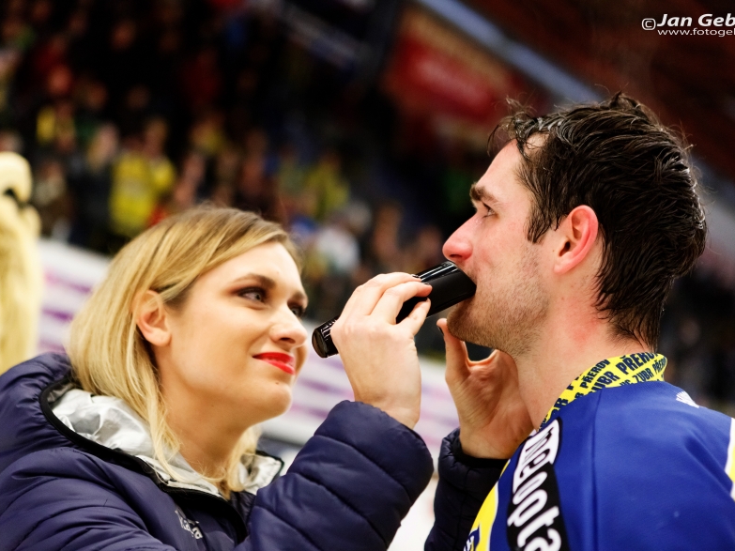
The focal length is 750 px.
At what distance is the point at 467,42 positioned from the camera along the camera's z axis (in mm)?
8825

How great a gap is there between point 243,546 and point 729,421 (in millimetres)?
780

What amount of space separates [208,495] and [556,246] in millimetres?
864

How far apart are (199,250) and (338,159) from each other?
6.87 meters

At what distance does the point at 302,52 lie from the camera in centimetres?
851

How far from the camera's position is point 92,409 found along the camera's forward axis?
1.56 m

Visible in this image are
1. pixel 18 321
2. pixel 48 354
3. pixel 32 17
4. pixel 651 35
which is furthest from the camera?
pixel 32 17

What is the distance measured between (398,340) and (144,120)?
5.60 meters

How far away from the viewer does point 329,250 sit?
24.2ft

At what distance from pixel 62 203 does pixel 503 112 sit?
587cm

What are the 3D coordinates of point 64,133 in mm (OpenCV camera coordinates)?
(-2215, -1036, 5533)

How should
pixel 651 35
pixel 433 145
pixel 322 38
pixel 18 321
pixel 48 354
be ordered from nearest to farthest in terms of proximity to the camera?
pixel 48 354, pixel 18 321, pixel 651 35, pixel 322 38, pixel 433 145

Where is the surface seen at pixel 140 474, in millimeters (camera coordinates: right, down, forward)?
(-442, 387, 1471)

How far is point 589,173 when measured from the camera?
1373mm

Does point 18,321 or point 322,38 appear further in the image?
point 322,38

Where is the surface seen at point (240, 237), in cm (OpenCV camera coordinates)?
(-31, -9, 187)

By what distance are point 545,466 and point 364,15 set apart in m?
7.46

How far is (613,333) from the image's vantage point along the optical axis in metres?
1.36

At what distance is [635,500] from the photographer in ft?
3.37

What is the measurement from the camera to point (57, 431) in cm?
144

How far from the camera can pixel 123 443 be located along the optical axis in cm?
152

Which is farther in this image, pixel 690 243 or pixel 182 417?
pixel 182 417

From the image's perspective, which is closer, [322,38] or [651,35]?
[651,35]
